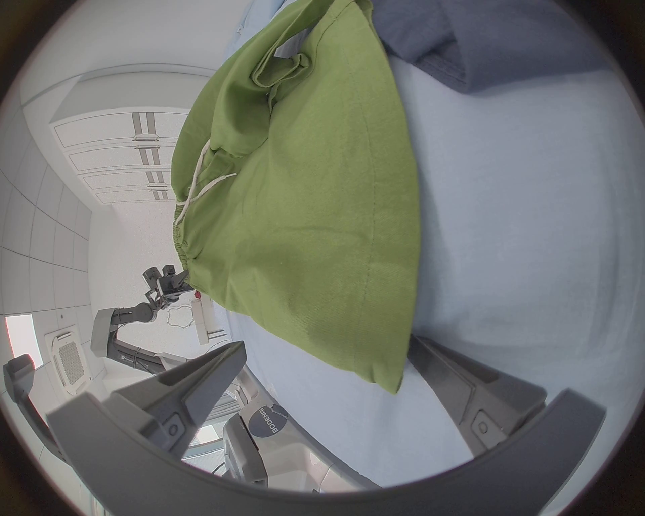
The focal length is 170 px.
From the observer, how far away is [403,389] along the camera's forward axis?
71mm

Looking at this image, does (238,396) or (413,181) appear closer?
(413,181)

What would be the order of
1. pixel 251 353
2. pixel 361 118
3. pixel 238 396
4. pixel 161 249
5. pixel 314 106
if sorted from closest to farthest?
pixel 361 118, pixel 314 106, pixel 251 353, pixel 238 396, pixel 161 249

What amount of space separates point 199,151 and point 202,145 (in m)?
0.01

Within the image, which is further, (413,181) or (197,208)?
(197,208)

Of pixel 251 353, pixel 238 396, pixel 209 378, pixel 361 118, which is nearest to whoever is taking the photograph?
pixel 209 378

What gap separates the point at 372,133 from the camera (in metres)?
0.08

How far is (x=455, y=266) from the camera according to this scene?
0.06m

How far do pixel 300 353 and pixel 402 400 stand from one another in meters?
0.10

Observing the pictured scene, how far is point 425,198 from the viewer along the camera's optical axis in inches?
2.43

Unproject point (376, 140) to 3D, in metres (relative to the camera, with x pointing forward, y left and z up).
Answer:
(0.075, -0.028, 0.059)

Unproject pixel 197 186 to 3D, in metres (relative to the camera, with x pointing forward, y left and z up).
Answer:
(0.243, 0.210, 0.122)

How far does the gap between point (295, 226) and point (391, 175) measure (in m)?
0.08

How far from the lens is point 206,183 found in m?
0.24

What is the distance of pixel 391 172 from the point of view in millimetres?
74

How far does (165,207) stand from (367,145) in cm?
285.0

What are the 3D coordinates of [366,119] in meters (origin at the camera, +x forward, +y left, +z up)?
(0.076, -0.024, 0.074)

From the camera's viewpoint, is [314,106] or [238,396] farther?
[238,396]

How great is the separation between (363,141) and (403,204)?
0.138ft

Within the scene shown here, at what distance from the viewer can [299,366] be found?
159 mm

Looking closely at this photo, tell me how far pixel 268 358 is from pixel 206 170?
30.0 centimetres

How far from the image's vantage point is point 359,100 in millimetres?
76

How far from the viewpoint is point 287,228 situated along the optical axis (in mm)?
139
